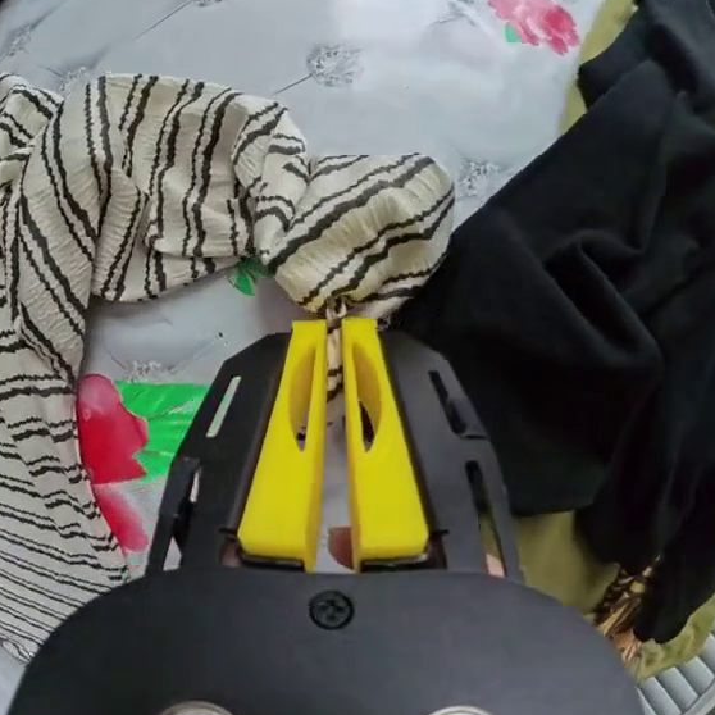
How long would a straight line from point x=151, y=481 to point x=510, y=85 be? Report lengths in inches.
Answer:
12.6 inches
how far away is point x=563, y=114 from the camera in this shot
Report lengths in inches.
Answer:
7.0 inches
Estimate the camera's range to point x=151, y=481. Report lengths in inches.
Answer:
7.0 inches
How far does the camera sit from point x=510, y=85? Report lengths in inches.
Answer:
6.8 inches
